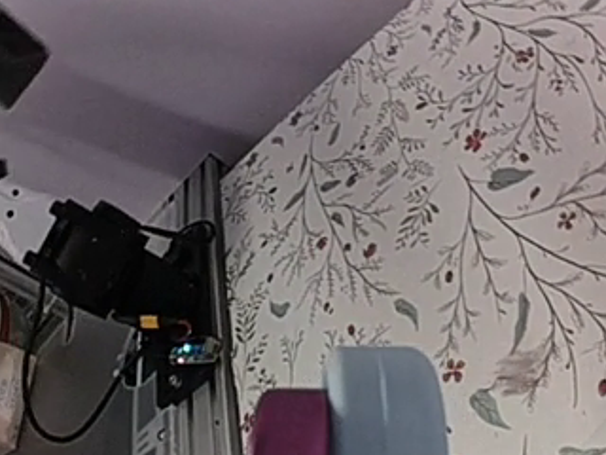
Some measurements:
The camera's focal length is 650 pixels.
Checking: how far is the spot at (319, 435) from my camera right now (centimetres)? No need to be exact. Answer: about 6 centimetres
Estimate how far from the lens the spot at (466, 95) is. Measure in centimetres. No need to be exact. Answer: about 46 centimetres
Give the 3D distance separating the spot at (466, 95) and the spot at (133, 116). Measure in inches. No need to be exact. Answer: about 16 inches
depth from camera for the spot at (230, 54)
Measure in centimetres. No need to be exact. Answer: about 68 centimetres
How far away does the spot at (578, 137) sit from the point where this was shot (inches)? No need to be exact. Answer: about 14 inches
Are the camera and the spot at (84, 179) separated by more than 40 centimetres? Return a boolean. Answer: true
